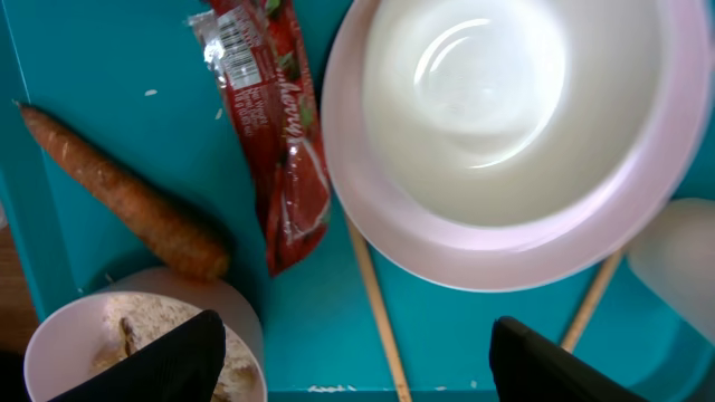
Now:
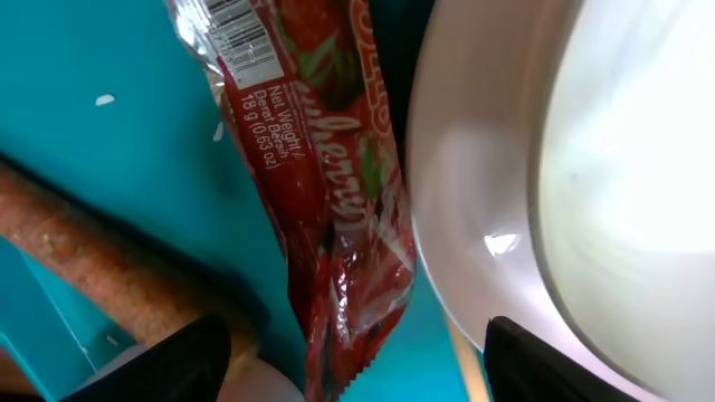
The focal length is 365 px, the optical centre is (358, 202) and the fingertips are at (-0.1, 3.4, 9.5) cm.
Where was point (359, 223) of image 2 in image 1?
[299, 138]
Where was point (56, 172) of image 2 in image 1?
[103, 138]
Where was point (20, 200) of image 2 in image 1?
[85, 149]
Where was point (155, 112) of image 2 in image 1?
[180, 101]
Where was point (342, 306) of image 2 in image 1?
[287, 207]
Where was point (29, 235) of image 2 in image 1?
[89, 170]
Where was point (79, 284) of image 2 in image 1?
[117, 205]
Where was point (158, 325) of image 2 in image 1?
[167, 233]
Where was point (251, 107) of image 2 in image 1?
[240, 100]
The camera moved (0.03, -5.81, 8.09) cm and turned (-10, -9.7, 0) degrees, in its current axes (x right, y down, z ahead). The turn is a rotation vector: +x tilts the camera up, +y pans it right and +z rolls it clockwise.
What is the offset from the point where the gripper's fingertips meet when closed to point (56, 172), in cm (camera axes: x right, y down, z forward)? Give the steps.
Match in image 1: (103, 138)
Lens distortion: small
With the camera's turn undone = (103, 138) rotated by (10, 9.7, 0) degrees = (177, 79)
Parallax in x = 177 - 56 = 121 px
Pixels from centre = 177 - 358 = -181 px
Depth = (focal length · move right - pixels from centre · move ahead) / parallax = (365 · 0.03 - (-181) · 8.09) / 121 = (10.95 - (-1464.29)) / 121 = 1475.24 / 121 = 12.2 cm
Right of the camera ≈ -10.3 cm
Down from the camera ≈ -1.0 cm
Offset = (right, down, depth) - fingertips = (-10.3, -1.0, 12.2) - (-0.1, 3.4, 9.5) = (-10.2, -4.4, 2.7) cm
If I closed now, would that point be between the fingertips? no
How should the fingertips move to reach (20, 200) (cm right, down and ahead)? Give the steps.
Match in image 1: (85, 149)
Lens distortion: small
With the camera's turn undone = (85, 149) rotated by (10, 9.7, 0) degrees = (163, 91)
Parallax in x = 163 - 20 = 143 px
Pixels from centre = 163 - 358 = -195 px
Depth = (focal length · move right - pixels from centre · move ahead) / parallax = (365 · 0.03 - (-195) · 8.09) / 143 = (10.95 - (-1577.55)) / 143 = 1588.5 / 143 = 11.1 cm
Right of the camera = (x - centre x) · depth / focal length = (20 - 358) · 11.1 / 365 = -10.3 cm
Down from the camera = (y - centre y) · depth / focal length = (200 - 202) · 11.1 / 365 = -0.1 cm
Offset = (right, down, depth) - fingertips = (-10.3, -0.1, 11.1) - (-0.1, 3.4, 9.5) = (-10.2, -3.5, 1.6) cm
If I closed now, would that point be between the fingertips? no
